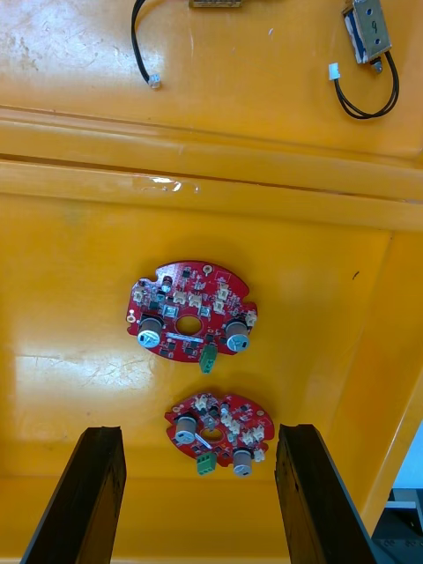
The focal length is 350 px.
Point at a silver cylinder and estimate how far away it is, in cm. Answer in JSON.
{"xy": [150, 331], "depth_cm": 24.0}
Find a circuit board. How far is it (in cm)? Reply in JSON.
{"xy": [216, 298], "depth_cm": 24.3}
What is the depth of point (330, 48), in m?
0.200
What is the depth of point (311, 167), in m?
0.163
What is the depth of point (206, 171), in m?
0.161
